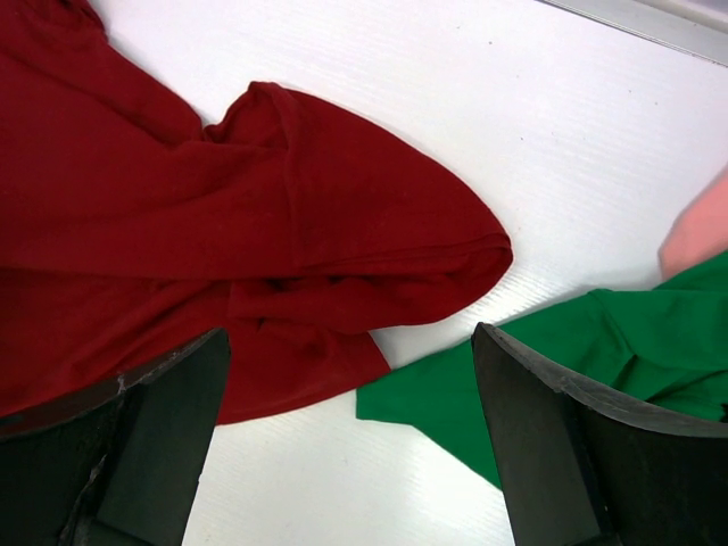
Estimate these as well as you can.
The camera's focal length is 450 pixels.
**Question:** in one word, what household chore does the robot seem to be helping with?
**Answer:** laundry

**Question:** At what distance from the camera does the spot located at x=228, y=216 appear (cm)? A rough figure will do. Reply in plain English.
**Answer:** Depth: 30 centimeters.

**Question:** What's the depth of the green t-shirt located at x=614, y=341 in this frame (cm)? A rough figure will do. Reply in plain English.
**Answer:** Close to 29 centimeters.

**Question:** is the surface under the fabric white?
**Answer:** yes, the fabric is lying on a white surface.

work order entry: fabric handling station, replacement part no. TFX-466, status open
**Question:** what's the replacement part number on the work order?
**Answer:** the replacement part number is TFX-466.

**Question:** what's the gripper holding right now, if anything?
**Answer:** nothing that i can see

